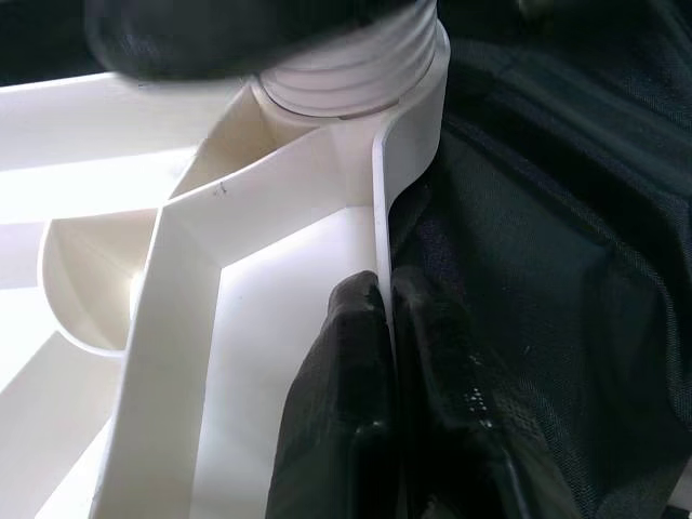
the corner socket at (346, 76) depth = 4.1 in
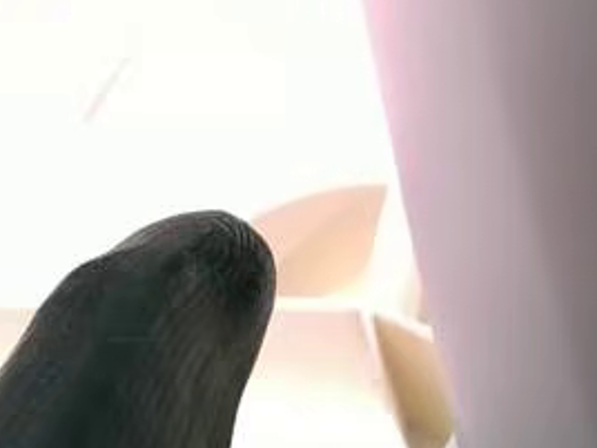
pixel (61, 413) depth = 2.6 in
